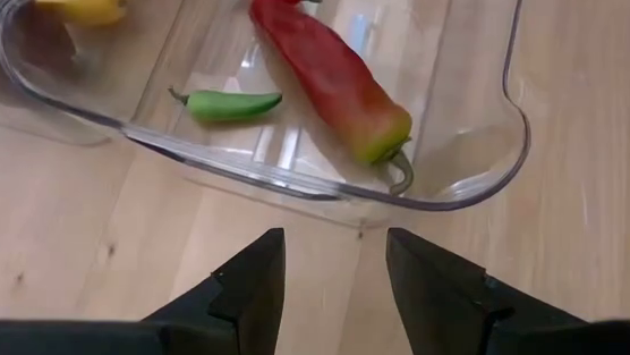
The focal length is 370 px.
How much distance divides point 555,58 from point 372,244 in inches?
6.70

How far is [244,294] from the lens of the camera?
0.067 metres

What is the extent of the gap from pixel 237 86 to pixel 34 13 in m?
0.107

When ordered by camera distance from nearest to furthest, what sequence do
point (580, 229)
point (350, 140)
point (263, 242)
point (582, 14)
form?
point (263, 242) → point (350, 140) → point (580, 229) → point (582, 14)

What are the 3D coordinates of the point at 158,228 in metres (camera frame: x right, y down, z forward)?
(-0.089, 0.029, 0.204)

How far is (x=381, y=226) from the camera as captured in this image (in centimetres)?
20.7

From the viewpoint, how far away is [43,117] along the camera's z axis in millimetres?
220

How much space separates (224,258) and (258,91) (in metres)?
0.103

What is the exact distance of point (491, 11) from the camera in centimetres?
24.8

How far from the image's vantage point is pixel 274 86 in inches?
9.04

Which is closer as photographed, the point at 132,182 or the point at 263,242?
the point at 263,242

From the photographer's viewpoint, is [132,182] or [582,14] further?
[582,14]

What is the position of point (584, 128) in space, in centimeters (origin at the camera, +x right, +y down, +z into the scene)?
(16.3, -2.9, 22.6)

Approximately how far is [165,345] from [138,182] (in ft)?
0.641

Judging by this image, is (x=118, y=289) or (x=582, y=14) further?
(x=582, y=14)

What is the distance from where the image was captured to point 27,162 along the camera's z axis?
213 mm

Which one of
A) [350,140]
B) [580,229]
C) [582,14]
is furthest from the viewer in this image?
[582,14]

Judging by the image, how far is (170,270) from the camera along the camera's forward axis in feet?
0.647

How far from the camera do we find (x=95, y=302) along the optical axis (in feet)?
0.630

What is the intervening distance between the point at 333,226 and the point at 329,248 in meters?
0.013

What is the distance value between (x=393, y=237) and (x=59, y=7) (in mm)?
218

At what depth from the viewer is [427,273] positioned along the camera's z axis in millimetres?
80

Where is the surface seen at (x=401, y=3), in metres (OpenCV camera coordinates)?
(0.058, -0.116, 0.249)
